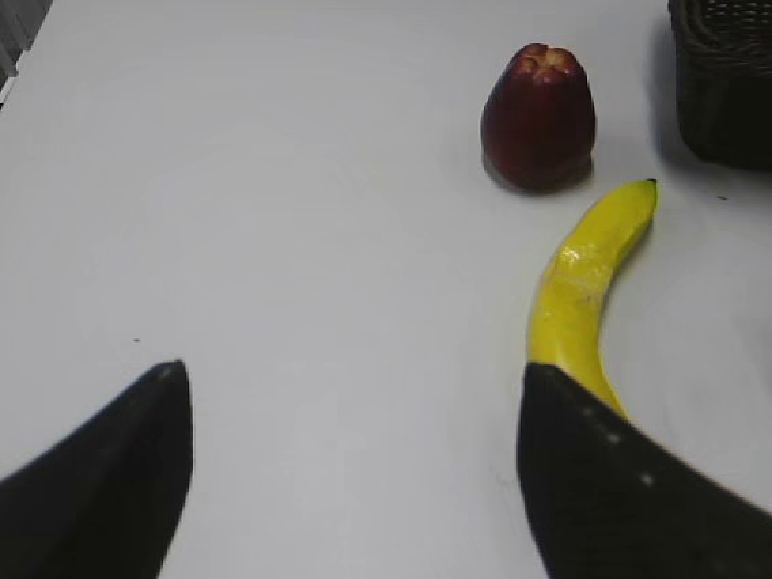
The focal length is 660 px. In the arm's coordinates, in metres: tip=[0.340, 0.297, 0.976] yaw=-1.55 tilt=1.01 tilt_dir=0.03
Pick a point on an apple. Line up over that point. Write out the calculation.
Apple: at (538, 116)
Spot straight below the gripper: below the image
Error right in the image ≈ 0.113 m
Error up in the image ≈ 0.258 m
Image right, in the arm's axes = (cos(yaw), sin(yaw)) = (cos(-1.55), sin(-1.55)) = (0.021, -1.000)
Image up, in the arm's axes = (-sin(yaw), cos(yaw)) = (1.000, 0.021)
Move = error right · image right + error up · image up = 0.113 · (0.021, -1.000) + 0.258 · (1.000, 0.021) = (0.260, -0.108) m
New position = tip + move = (0.340, 0.297) + (0.260, -0.108) = (0.600, 0.189) m
Length of the move = √(0.260² + (-0.108)²) = 0.282 m
Lined up before moving (within 0.02 m)? 0.282 ≥ 0.02, so no
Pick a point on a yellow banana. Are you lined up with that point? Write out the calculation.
Yellow banana: at (582, 288)
Spot straight below the gripper: below the image
Error right in the image ≈ 0.121 m
Error up in the image ≈ 0.145 m
Image right, in the arm's axes = (cos(yaw), sin(yaw)) = (cos(-1.55), sin(-1.55)) = (0.021, -1.000)
Image up, in the arm's axes = (-sin(yaw), cos(yaw)) = (1.000, 0.021)
Move = error right · image right + error up · image up = 0.121 · (0.021, -1.000) + 0.145 · (1.000, 0.021) = (0.148, -0.118) m
New position = tip + move = (0.340, 0.297) + (0.148, -0.118) = (0.488, 0.179) m
Length of the move = √(0.148² + (-0.118)²) = 0.189 m
Lined up (within 0.02 m)? 0.189 ≥ 0.02, so no
